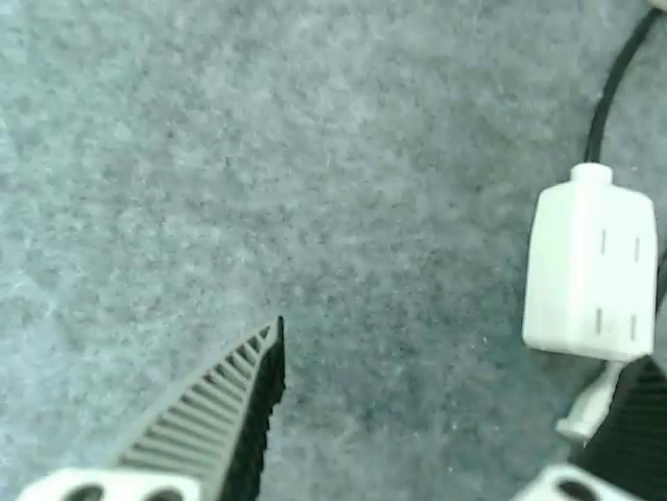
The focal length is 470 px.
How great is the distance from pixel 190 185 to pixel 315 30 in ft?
0.20

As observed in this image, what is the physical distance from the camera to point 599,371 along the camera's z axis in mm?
153

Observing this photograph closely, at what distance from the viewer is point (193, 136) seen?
0.466 ft

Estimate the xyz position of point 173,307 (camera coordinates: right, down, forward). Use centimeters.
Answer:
(-4.7, 1.7, 14.0)

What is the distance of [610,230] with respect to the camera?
133 mm

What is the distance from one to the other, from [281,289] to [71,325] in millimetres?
62

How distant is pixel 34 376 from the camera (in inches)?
5.35

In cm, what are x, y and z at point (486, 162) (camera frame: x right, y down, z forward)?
(4.9, -2.9, 15.1)

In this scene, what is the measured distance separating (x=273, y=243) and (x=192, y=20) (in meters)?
0.07

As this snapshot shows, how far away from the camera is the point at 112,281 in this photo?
0.14 metres

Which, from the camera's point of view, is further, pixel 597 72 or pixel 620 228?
pixel 597 72

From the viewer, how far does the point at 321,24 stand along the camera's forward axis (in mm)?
146

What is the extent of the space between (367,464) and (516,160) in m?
0.11

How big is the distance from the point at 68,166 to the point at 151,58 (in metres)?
0.04

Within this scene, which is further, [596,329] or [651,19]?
[651,19]

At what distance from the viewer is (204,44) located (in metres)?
0.14

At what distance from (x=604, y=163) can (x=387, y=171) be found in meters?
0.07

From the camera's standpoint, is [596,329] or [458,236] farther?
[458,236]

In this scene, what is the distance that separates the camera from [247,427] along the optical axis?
0.289 ft

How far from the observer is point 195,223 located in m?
0.14

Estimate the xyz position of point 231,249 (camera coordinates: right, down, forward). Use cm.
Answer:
(-3.0, 0.0, 14.2)
